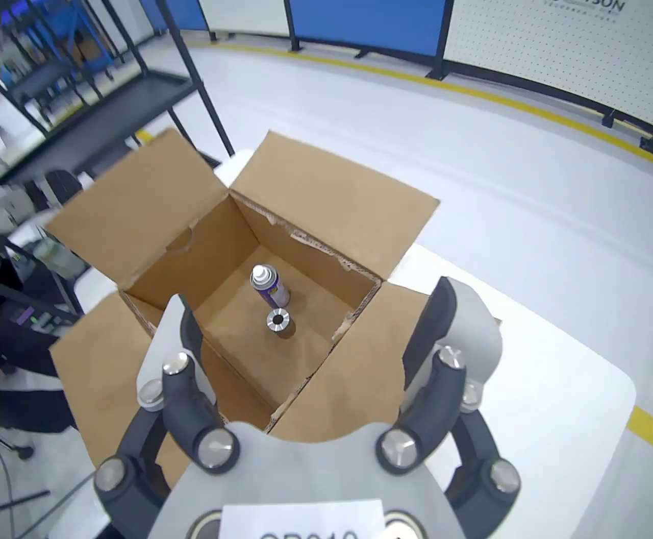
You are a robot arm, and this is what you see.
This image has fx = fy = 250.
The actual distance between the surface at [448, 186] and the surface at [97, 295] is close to 58.9 inches.
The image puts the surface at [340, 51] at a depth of 88.4 inches.
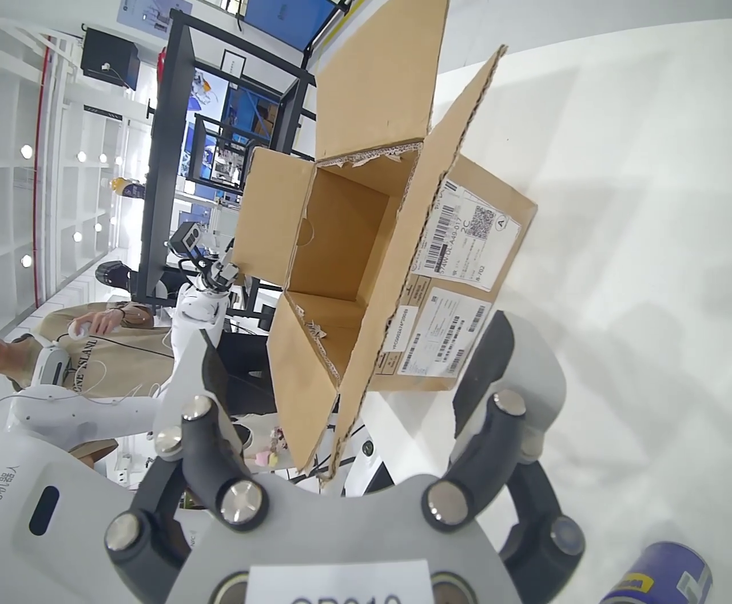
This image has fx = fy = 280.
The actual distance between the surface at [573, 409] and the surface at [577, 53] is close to 14.1 inches.
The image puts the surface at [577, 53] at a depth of 10.3 inches.
